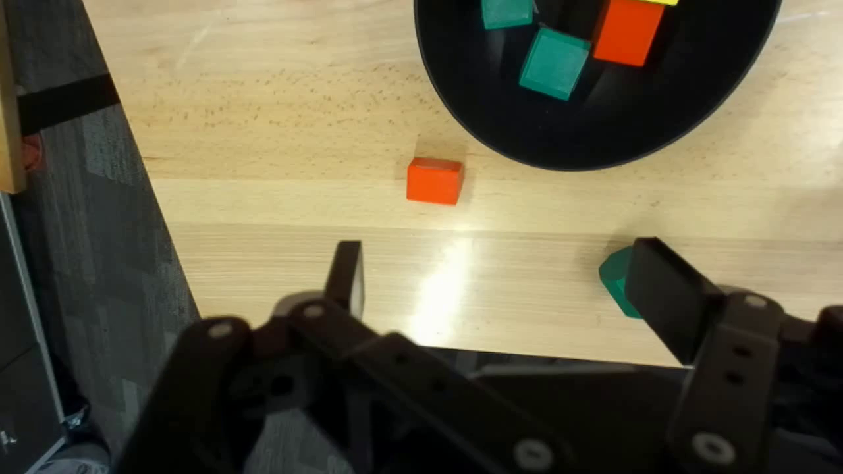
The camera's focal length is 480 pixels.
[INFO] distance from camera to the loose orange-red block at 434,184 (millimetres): 348
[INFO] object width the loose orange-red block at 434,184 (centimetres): 4
